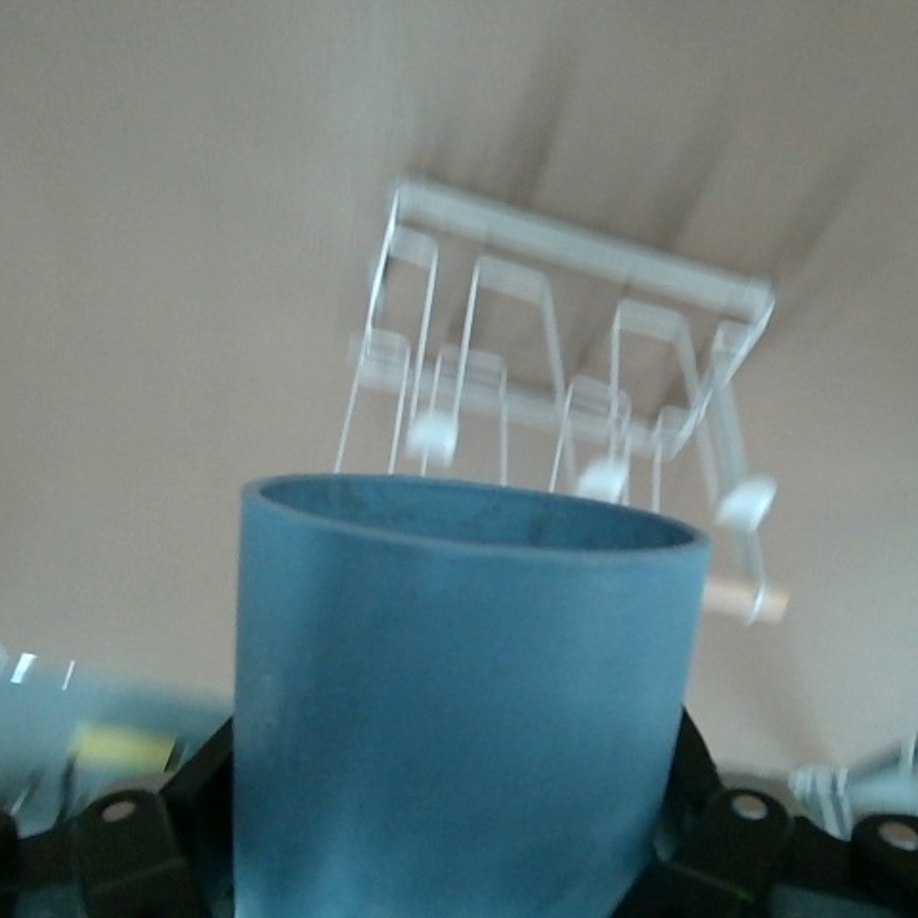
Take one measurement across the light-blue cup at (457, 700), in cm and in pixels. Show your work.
Physical size ≈ 6.7 cm
Endpoints: (235, 694), (679, 707)
Size in the image = √((679 − 235)² + (707 − 694)²) = 444 px
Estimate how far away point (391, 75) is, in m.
0.356
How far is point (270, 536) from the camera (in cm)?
9.8
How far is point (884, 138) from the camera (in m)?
0.369
